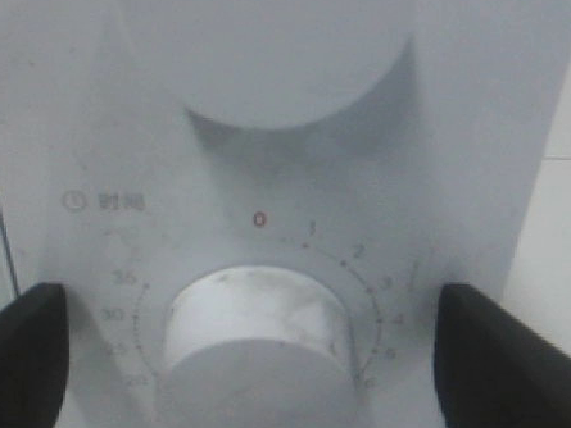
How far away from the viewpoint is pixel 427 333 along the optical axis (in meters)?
0.132

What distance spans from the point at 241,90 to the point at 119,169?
1.38 inches

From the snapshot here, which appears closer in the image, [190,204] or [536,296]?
[190,204]

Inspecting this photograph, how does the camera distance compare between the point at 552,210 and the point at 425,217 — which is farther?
the point at 552,210

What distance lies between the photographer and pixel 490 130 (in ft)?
0.347

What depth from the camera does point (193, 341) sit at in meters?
0.112

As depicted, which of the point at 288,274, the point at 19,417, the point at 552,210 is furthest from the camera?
the point at 552,210

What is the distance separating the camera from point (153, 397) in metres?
0.141

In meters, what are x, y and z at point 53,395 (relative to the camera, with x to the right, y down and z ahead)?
(-0.040, 0.031, 0.111)

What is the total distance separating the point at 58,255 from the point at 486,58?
82 millimetres

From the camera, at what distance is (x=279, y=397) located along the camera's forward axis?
0.116 metres

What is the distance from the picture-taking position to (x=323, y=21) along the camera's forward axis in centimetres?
7.7

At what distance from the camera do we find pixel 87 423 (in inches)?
5.72

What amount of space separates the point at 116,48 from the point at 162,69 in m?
0.019

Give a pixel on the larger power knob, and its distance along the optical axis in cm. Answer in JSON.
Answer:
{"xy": [266, 0], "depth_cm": 7.5}

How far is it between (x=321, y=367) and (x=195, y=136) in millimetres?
45

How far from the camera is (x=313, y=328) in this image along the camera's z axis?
112mm

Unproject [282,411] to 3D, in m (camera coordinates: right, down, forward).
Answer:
(-0.001, 0.035, 0.118)
